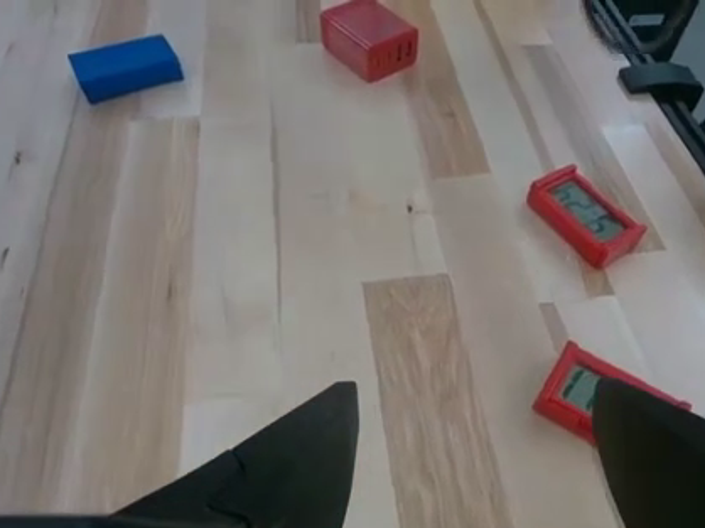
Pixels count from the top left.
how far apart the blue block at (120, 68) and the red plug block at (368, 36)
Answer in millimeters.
163 mm.
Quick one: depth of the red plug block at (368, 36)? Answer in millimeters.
374 mm.
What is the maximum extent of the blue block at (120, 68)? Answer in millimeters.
61 mm.
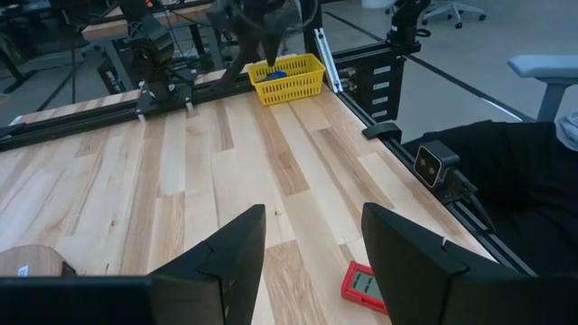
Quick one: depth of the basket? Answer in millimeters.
614 mm.
